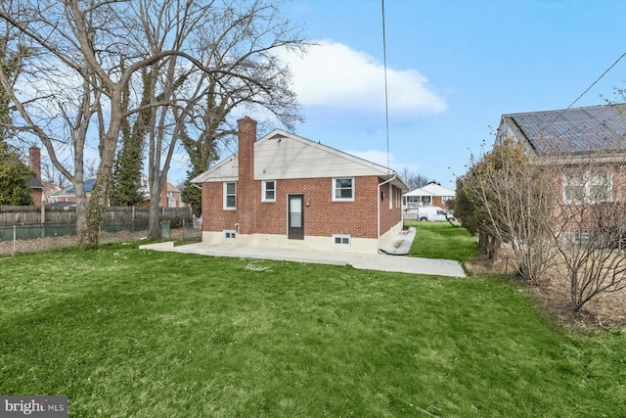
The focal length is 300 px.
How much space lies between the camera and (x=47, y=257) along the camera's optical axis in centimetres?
940

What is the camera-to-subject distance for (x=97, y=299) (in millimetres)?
5488

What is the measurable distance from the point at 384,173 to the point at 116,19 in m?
12.6

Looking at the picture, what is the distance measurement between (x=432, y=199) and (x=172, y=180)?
52.0m

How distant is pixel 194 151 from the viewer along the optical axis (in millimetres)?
19109

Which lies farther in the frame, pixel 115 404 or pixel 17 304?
pixel 17 304

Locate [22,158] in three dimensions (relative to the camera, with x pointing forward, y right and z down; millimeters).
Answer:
(15086, -14868, -2599)

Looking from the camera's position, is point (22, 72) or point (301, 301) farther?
point (22, 72)

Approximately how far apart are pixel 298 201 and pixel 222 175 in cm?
410

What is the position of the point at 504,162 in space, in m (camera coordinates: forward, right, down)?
(7.46, 4.83, -1.19)

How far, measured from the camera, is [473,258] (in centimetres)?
1019

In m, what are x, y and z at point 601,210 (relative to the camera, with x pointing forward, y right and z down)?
(4.89, 4.77, 0.03)

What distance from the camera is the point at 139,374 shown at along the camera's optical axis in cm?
331

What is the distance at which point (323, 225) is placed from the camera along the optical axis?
484 inches

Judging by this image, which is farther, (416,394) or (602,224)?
(602,224)

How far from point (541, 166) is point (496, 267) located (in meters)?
3.27

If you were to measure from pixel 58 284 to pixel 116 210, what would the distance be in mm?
15926

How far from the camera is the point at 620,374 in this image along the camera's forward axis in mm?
3400

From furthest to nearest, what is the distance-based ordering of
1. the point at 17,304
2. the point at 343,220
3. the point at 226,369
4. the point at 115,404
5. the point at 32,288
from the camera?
the point at 343,220 → the point at 32,288 → the point at 17,304 → the point at 226,369 → the point at 115,404

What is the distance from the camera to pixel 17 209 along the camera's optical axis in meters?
15.4

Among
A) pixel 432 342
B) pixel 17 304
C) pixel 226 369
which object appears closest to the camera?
pixel 226 369

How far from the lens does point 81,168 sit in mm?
15258

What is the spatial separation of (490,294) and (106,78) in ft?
45.2
